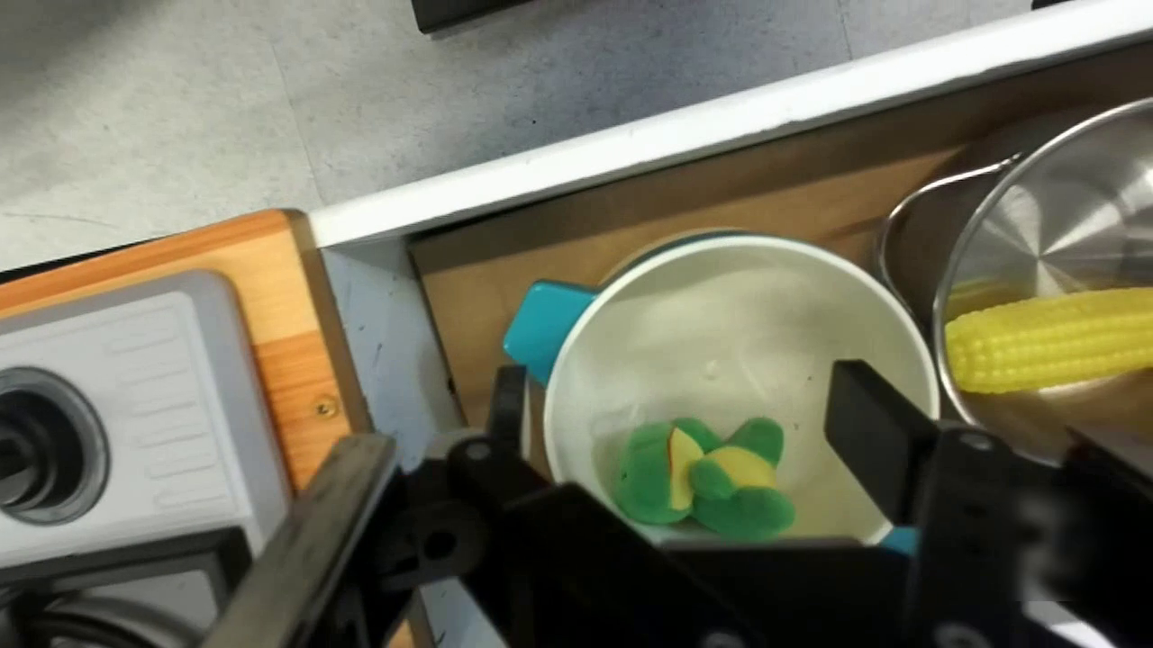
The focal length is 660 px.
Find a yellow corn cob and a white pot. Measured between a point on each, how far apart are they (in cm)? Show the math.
Yellow corn cob: pixel (1053, 342), depth ≈ 22.6 cm
White pot: pixel (721, 315), depth ≈ 24.5 cm
Offset across the image ≈ 10.9 cm
Depth offset = 24.5 − 22.6 = 1.9 cm
Straight-line distance = √(offset across the image² + depth offset²) = √(10.9² + 1.9²) = 11.1 cm
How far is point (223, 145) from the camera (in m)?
0.797
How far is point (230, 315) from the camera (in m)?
0.192
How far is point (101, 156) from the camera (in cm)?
82.3
